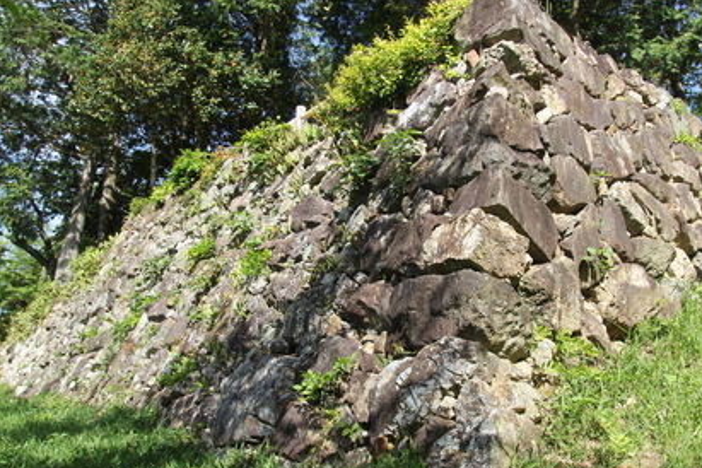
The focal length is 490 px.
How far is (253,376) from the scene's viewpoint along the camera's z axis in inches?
207

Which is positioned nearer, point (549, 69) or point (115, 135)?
point (549, 69)

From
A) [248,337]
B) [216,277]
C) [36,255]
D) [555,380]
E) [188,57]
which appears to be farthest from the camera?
[36,255]

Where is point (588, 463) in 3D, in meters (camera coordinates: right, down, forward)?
(1.66, 1.61, 3.19)

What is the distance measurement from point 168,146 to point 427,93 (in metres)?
13.4

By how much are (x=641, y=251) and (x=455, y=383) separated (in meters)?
3.22

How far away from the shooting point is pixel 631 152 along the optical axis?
624 cm

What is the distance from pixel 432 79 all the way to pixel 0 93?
17009mm

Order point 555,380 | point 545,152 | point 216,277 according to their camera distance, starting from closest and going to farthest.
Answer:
point 555,380 < point 545,152 < point 216,277

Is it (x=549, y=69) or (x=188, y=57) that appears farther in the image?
(x=188, y=57)

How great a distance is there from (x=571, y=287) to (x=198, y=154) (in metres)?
9.65

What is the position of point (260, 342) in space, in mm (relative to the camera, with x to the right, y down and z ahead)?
(-999, 1243, 5696)

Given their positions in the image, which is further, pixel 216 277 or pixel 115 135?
pixel 115 135

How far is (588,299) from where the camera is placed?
4802 mm

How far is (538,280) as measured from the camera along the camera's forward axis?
420cm

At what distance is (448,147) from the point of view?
4.89 metres

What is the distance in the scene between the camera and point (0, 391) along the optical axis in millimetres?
12852

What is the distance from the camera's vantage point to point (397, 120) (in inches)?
230

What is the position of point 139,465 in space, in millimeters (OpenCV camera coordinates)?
(-1864, 2077, 4535)

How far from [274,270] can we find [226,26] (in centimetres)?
1200

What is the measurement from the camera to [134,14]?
1472 cm

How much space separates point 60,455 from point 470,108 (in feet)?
17.1

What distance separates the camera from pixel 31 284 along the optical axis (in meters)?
22.3
